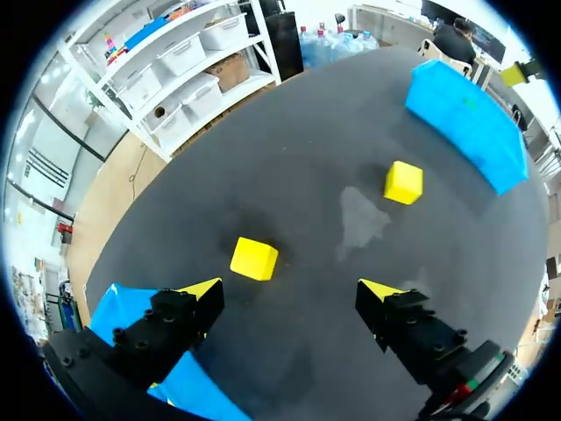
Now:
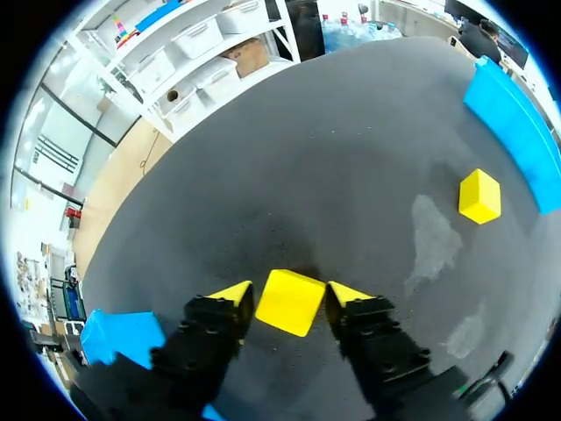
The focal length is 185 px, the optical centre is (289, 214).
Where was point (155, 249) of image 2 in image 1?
[159, 241]
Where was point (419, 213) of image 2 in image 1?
[346, 200]
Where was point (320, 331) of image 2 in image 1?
[276, 286]
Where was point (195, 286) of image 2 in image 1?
[190, 263]
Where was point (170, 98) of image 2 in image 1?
[157, 114]
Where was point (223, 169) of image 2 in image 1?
[208, 180]
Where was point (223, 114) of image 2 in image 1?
[207, 138]
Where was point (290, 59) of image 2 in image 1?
[269, 72]
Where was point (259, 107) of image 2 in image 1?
[234, 132]
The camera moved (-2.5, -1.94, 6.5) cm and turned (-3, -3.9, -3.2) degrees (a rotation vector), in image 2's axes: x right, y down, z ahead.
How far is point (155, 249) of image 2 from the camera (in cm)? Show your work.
Same point in image 1: (159, 241)
Lens distortion: too large to triangulate
Depth by eye: about 15.1 cm
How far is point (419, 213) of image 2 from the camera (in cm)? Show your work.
Same point in image 1: (346, 200)
Lens distortion: too large to triangulate
Depth by eye: about 11.3 cm
